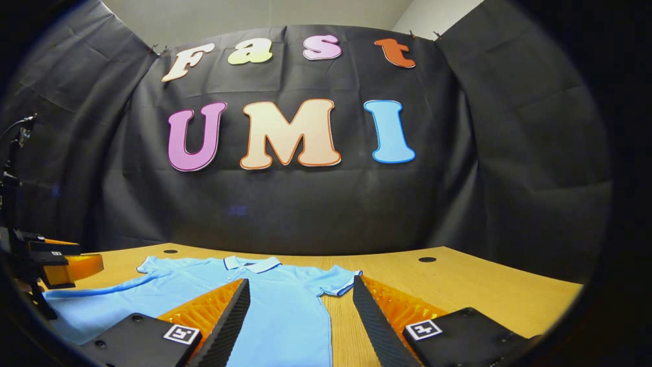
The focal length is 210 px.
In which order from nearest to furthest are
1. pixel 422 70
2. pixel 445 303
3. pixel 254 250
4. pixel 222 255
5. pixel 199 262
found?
1. pixel 445 303
2. pixel 199 262
3. pixel 222 255
4. pixel 254 250
5. pixel 422 70

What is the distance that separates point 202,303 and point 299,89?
83.1cm

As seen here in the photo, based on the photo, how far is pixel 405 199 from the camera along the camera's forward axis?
0.686 metres

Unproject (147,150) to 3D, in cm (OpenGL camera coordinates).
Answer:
(-77.3, 17.5, -65.9)

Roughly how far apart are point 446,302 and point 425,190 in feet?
1.619

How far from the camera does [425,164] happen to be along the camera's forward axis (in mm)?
697

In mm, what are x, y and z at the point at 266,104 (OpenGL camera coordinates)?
(-215, 340, -719)

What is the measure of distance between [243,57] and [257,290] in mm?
1026

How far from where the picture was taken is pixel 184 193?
65.9 cm

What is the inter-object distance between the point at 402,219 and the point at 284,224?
1.331ft

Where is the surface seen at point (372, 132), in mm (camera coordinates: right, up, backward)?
(170, 207, -719)

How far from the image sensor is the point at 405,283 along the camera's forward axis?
0.381 meters

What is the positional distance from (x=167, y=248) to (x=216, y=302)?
72.8 centimetres

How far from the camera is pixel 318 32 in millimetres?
812

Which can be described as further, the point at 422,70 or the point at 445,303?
the point at 422,70

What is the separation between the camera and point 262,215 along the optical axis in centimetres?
68.0

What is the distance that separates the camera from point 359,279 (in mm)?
145

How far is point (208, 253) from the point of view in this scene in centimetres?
60.2

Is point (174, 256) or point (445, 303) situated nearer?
point (445, 303)

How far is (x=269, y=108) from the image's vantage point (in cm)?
71.8

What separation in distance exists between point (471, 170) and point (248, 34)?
1282mm

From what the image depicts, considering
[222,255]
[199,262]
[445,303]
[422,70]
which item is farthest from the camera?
[422,70]
